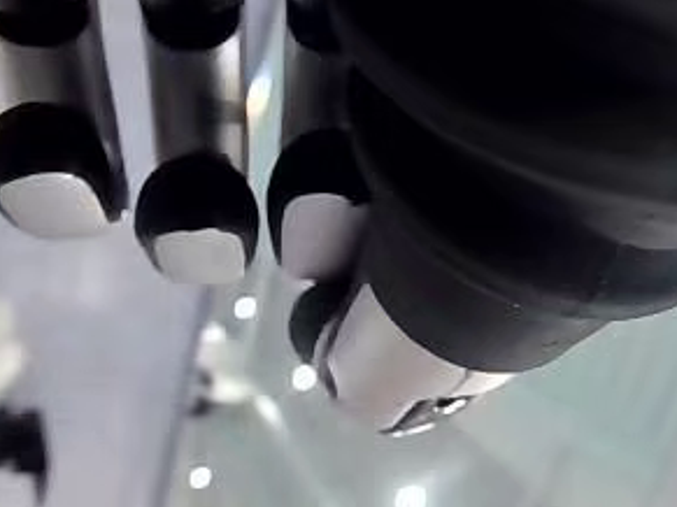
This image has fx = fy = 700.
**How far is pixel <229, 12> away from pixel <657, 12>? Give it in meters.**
The Euclidean distance from pixel <229, 12> to pixel <657, 12> measures 0.07 m.

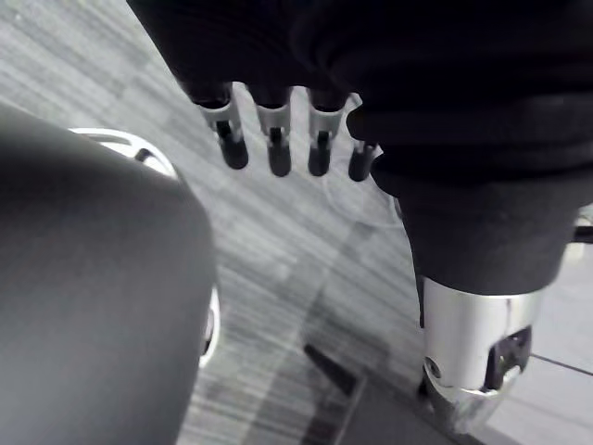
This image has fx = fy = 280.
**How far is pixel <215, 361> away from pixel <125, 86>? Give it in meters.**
The Euclidean distance from pixel <215, 361> to pixel <125, 86> measures 0.60 m.

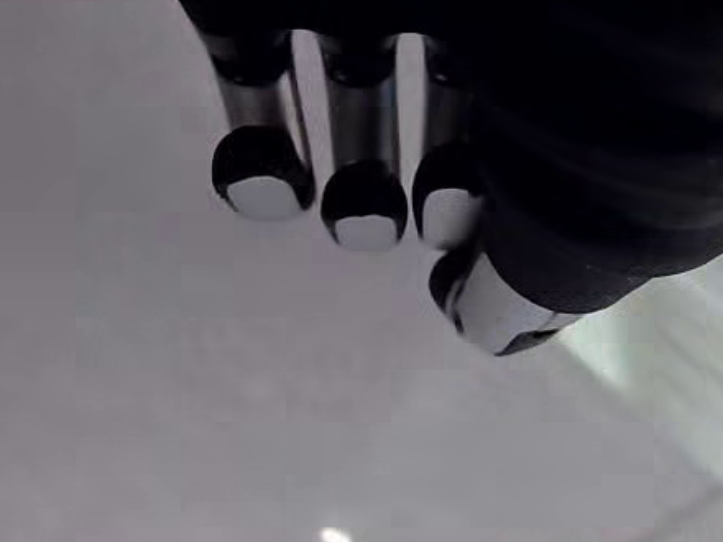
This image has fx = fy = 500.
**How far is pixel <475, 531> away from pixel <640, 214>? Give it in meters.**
The Euclidean distance from pixel <475, 531> to pixel <640, 214> measures 0.84 m.

